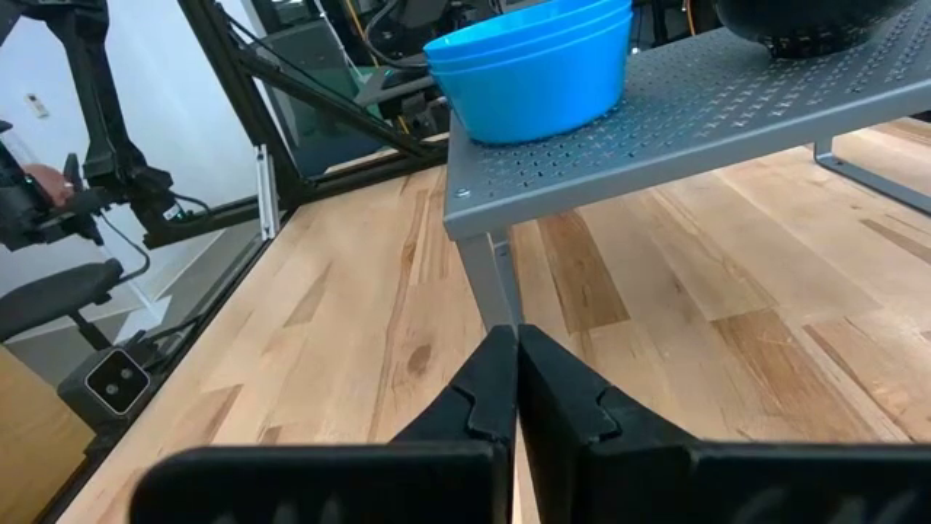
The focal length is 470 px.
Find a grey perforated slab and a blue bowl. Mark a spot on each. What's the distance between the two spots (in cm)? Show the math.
Grey perforated slab: at (722, 106), depth ≈ 23.2 cm
Blue bowl: at (525, 99), depth ≈ 24.6 cm
Difference across the image ≈ 9.6 cm
Depth difference = 24.6 − 23.2 = 1.4 cm
Distance = √(difference across the image² + depth difference²) = √(9.6² + 1.4²) = 9.7 cm
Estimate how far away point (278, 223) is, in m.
0.70
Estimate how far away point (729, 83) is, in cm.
25.9
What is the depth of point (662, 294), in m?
0.34
